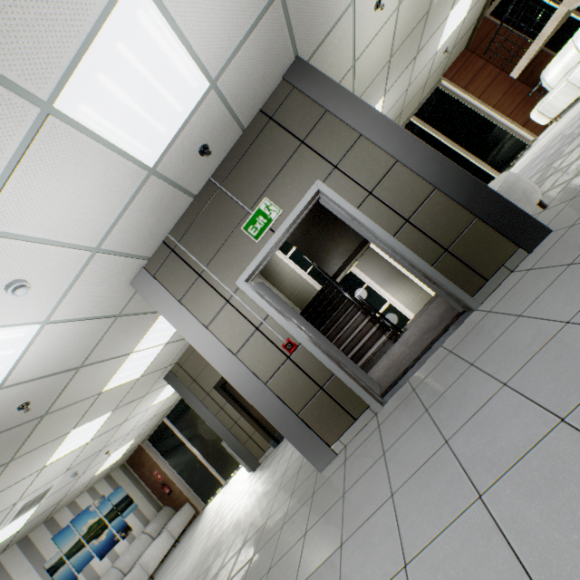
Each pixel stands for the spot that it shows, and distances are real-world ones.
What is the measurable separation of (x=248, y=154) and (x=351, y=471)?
11.7ft

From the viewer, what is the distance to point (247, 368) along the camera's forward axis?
11.3 ft

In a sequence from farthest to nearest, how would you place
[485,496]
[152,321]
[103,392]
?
1. [103,392]
2. [152,321]
3. [485,496]

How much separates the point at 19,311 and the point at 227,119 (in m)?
2.83

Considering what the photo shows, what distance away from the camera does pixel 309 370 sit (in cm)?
332

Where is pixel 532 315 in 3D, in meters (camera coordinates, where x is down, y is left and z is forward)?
(0.18, -1.70, 2.04)

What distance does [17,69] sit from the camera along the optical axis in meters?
1.66

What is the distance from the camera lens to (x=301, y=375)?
3.34m

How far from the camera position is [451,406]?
205 cm

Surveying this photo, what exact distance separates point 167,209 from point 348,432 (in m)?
3.27

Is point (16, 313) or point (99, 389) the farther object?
point (99, 389)

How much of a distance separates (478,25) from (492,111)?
2188 millimetres

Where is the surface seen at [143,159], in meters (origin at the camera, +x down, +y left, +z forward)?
(-1.22, 1.36, 2.69)

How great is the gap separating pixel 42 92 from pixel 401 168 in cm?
305

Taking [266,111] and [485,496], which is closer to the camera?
[485,496]

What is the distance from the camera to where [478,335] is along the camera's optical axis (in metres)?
2.50

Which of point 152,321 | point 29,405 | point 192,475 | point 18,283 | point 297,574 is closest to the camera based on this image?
point 297,574

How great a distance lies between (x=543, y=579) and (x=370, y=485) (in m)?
1.40

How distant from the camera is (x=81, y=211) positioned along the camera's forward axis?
2.56 m

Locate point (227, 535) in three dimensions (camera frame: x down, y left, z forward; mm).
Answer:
(3979, 1008, 4707)

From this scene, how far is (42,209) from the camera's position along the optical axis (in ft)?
7.52

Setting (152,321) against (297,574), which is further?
(152,321)

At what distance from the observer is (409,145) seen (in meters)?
3.08
